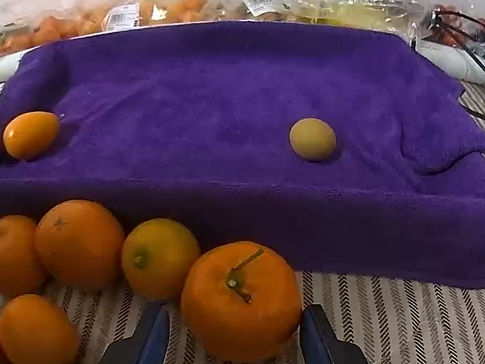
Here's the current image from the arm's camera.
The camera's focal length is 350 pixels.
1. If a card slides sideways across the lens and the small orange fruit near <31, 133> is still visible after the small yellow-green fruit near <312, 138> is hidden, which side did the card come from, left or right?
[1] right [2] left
1
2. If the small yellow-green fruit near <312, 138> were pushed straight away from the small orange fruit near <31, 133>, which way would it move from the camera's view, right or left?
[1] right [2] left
1
